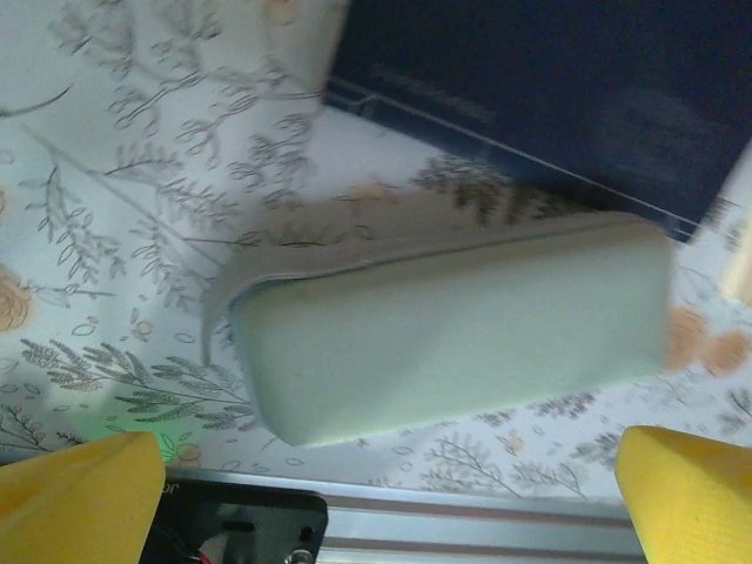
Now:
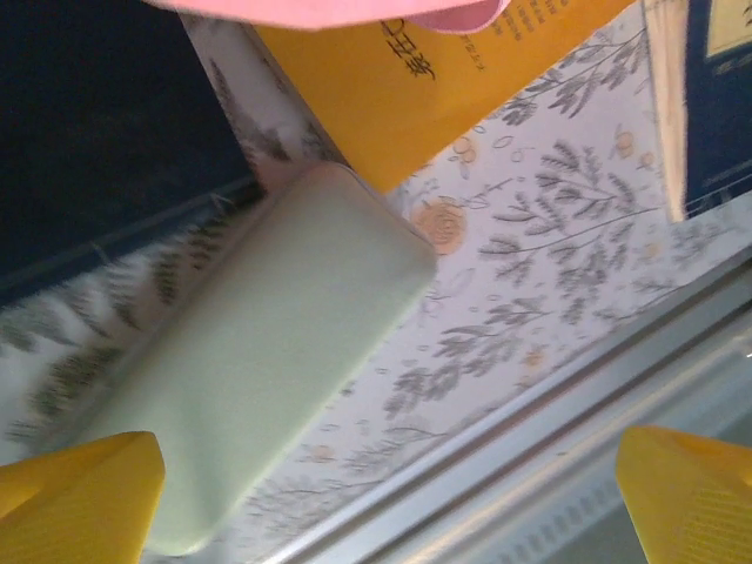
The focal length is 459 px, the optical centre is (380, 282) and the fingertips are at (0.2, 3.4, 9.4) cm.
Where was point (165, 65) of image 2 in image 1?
[740, 112]
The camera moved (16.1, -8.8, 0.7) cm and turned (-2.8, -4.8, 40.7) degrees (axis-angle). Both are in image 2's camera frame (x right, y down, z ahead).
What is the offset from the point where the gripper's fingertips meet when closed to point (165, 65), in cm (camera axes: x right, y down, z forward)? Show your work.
In image 1: (740, 112)
Lens distortion: small
Without the rotation = (740, 112) rotated by (2.8, 4.8, -40.7) degrees = (586, -150)
Shift in x = 586 - 165 = 421 px
Pixels from centre = 586 - 380 = 206 px
Depth = (focal length * move right - pixels from centre * move ahead) / shift = (459 * 16.1 - 206 * 0.7) / 421 = (7389.9 - 144.2) / 421 = 7245.7 / 421 = 17.2 cm
Right of the camera: about -8.2 cm
Down from the camera: about -8.3 cm
From the fingertips = (right, down, depth) - fingertips = (-8.2, -8.3, 17.2) - (0.2, 3.4, 9.4) = (-8.4, -11.7, 7.8) cm
If I closed now, would that point be between the fingertips? no
